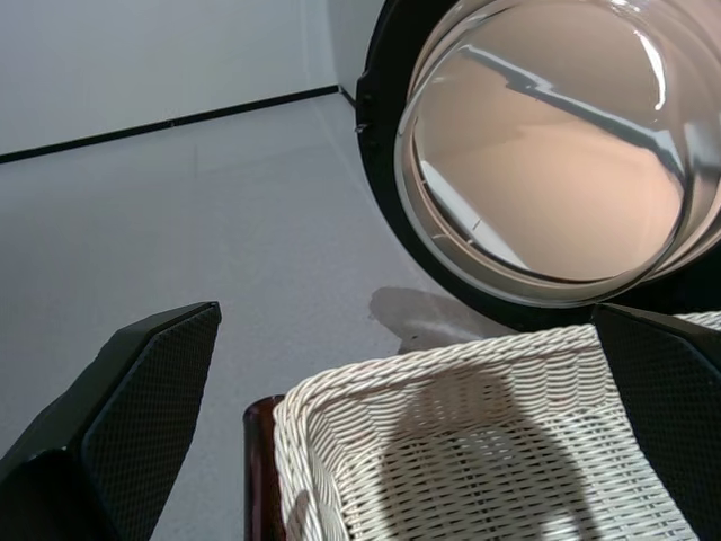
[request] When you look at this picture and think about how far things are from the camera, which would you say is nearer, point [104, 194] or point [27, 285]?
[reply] Point [27, 285].
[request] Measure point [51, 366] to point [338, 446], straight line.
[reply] Approximately 82 centimeters.
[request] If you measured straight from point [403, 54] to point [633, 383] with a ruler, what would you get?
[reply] Approximately 39 centimeters.
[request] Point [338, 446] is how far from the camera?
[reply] Approximately 27 centimeters.
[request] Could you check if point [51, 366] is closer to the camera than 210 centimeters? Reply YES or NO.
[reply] YES.
